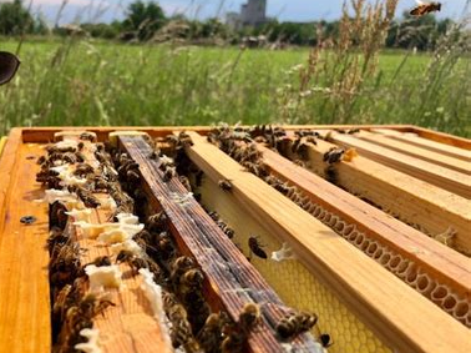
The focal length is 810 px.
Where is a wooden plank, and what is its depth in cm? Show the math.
Location: (153, 129)
Edge pixels: (23, 132), (408, 129)
Apparent size = sqrt((408 - 23)^2 + (132 - 129)^2) = 385 px
True size: about 39.0 cm
Distance = focal length * true size / apparent size = 810 * 39.0 / 385 = 82.1 cm
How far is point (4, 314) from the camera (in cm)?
56.1
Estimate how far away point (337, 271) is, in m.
0.568
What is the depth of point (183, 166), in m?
0.776
